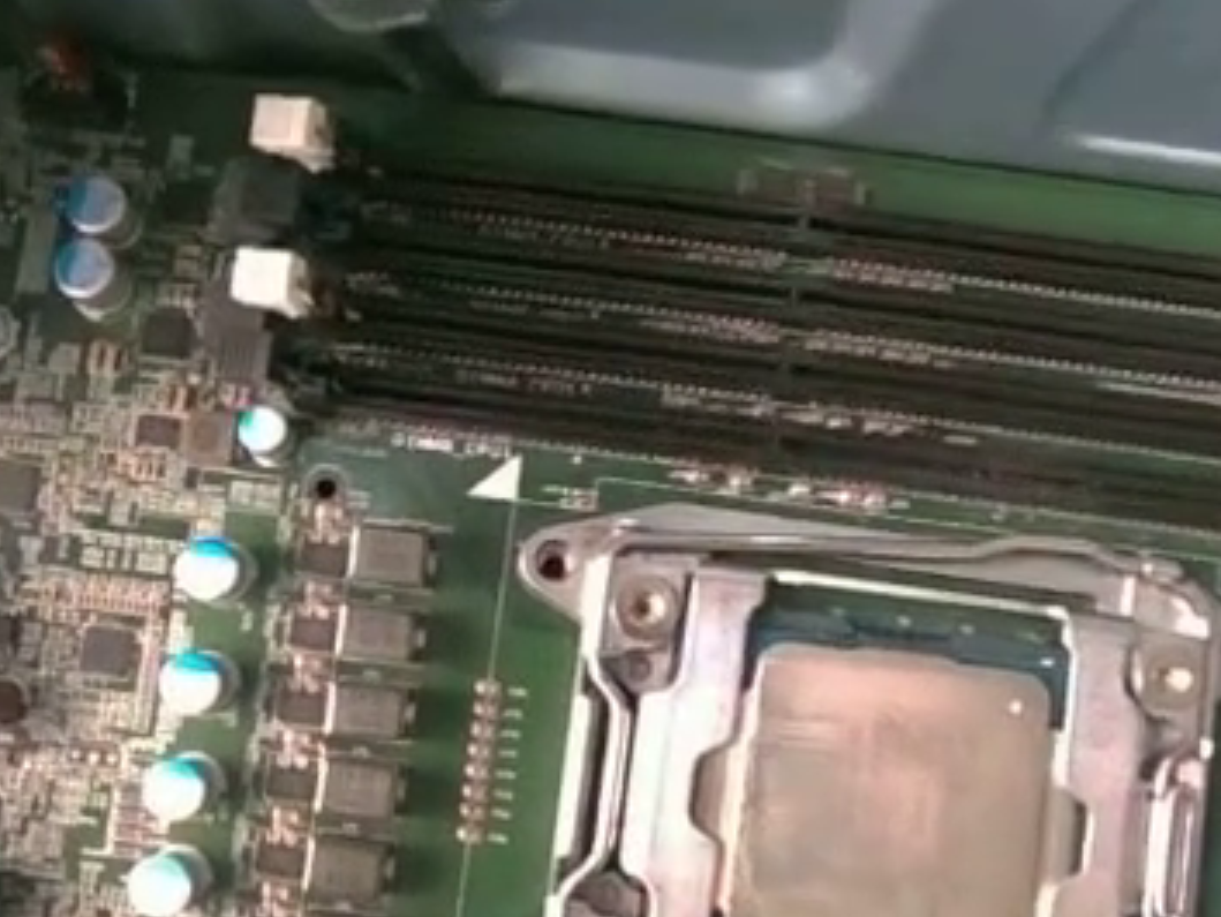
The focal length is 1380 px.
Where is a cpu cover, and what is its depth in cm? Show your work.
Position in the image: (634, 776)
Edge pixels: (562, 788), (1199, 850)
Apparent span = sqrt((1199 - 562)^2 + (850 - 788)^2) = 640 px
Actual span ≈ 8.3 cm
Distance from the camera = focal length * actual span / apparent span = 1380 * 8.3 / 640 = 17.9 cm
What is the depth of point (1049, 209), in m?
0.19
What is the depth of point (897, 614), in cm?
18.4
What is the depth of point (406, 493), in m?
0.19
